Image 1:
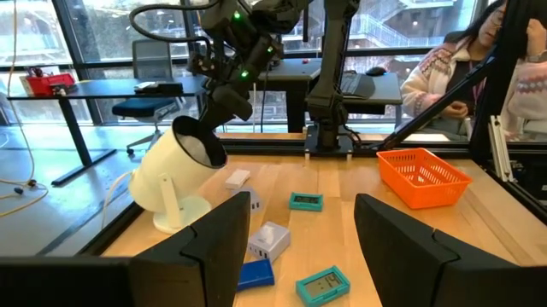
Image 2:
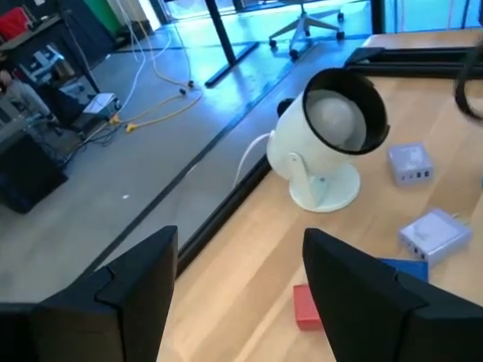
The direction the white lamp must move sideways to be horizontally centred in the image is left.
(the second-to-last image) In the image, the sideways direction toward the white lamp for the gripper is left.
